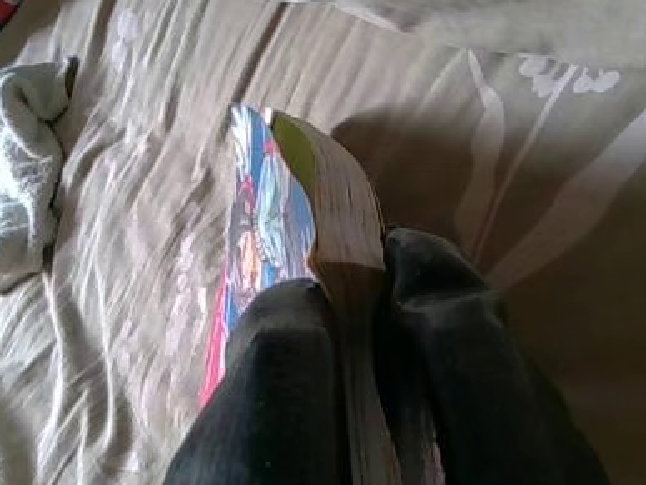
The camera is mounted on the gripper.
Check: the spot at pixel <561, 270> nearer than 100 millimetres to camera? No
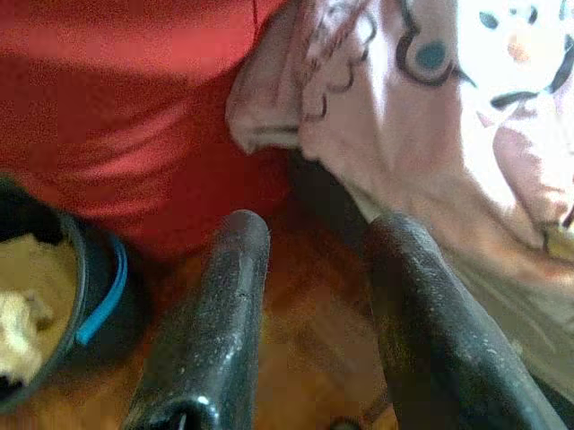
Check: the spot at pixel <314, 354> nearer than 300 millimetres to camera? No
